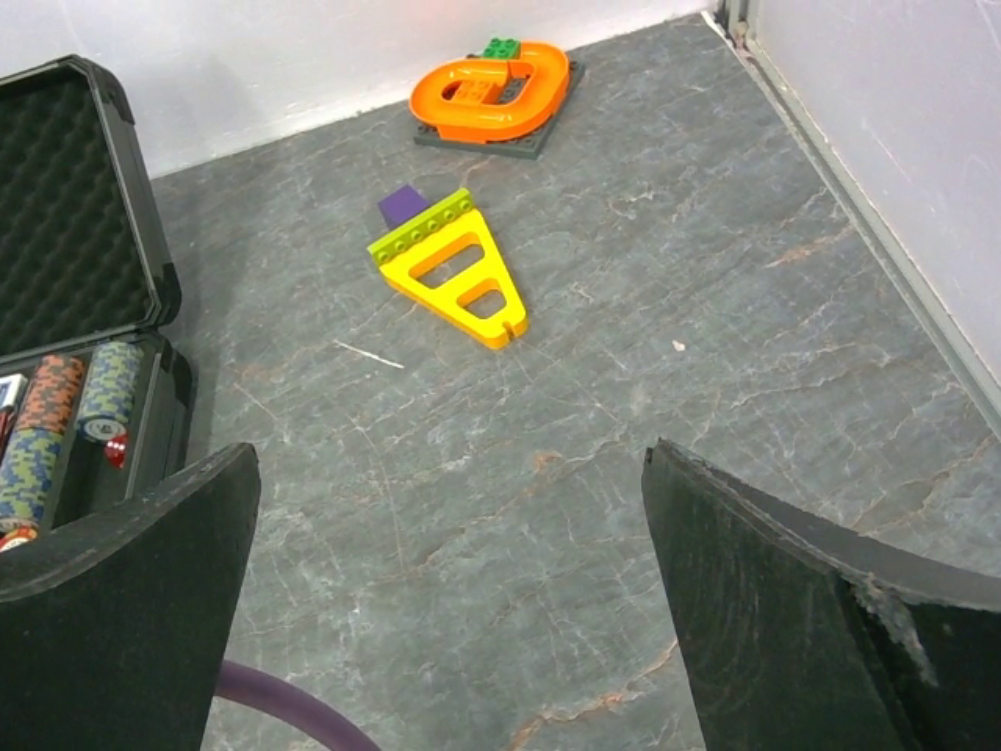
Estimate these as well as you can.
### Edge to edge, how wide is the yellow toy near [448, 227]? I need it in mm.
about 73 millimetres

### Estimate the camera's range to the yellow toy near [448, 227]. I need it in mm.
about 558 millimetres

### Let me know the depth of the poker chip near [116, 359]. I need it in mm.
about 500 millimetres

